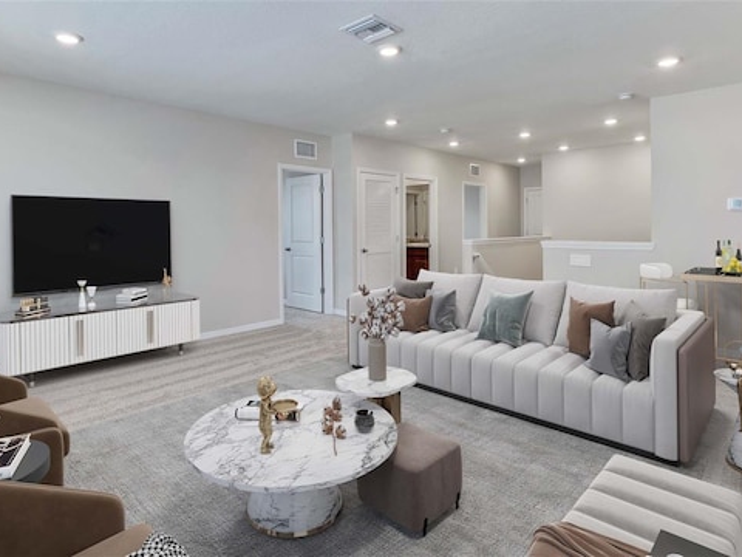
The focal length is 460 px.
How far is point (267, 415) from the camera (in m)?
1.960
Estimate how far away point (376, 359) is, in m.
2.578
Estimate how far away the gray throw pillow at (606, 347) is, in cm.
283.4
